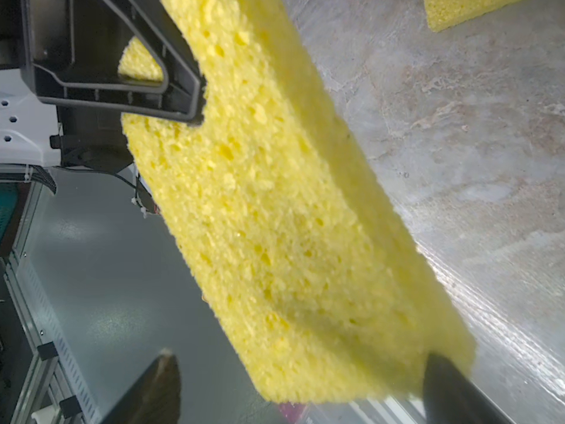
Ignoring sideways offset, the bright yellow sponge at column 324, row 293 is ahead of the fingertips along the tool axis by 1.0 centimetres.
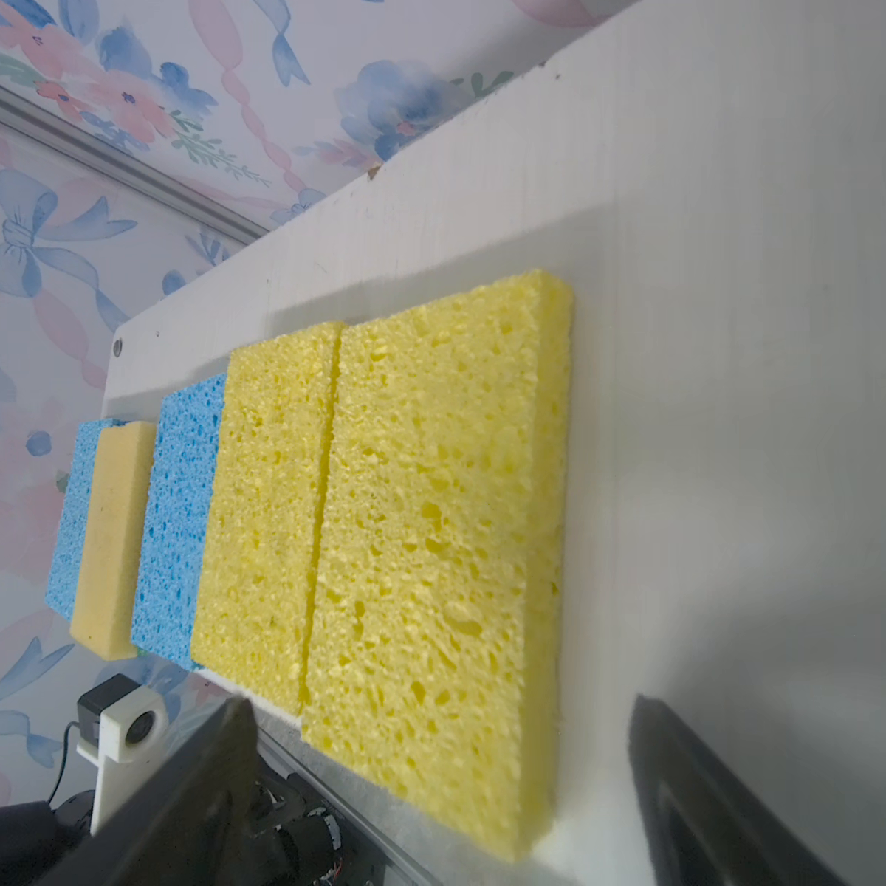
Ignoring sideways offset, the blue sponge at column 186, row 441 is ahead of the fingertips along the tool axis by 15.1 centimetres.
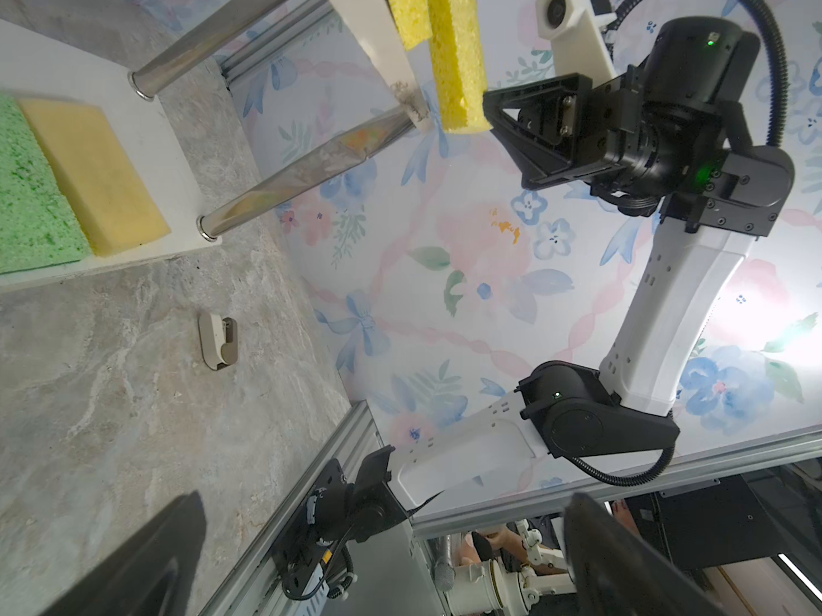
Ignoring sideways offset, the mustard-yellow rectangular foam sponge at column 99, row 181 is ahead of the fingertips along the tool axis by 25.1 centimetres.
